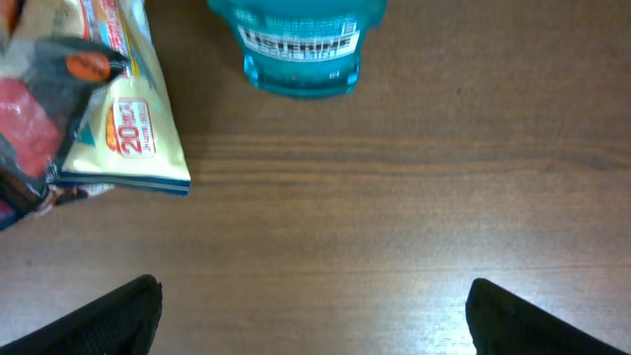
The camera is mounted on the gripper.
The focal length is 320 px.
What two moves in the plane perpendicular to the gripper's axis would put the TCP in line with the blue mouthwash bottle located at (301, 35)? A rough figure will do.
Left 1 centimetre, up 7 centimetres.
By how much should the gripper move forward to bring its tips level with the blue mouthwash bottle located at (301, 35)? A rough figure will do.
8 centimetres.
